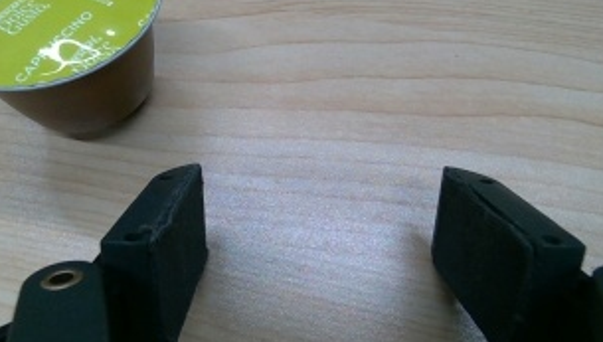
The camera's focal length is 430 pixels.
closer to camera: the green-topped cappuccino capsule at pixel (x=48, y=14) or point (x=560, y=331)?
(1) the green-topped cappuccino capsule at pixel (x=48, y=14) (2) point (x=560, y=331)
2
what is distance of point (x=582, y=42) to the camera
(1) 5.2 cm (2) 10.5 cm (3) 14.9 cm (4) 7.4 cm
3
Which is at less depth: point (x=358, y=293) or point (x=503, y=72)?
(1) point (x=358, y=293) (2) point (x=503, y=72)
1
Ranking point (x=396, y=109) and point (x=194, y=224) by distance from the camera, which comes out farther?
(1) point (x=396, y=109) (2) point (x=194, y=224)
1
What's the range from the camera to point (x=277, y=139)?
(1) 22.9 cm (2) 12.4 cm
2
